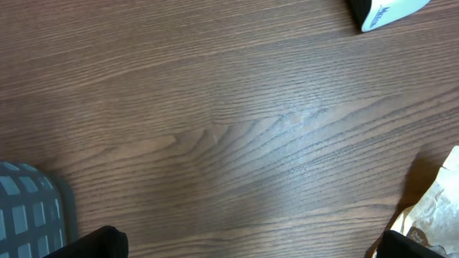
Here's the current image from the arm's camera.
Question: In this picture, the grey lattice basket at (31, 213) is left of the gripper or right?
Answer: I'd say left.

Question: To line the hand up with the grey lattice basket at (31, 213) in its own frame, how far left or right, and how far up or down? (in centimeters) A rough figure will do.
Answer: Move 19 cm left and 8 cm down.

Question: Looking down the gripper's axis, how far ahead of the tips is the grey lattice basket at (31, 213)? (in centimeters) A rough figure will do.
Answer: The grey lattice basket at (31, 213): 11 cm.

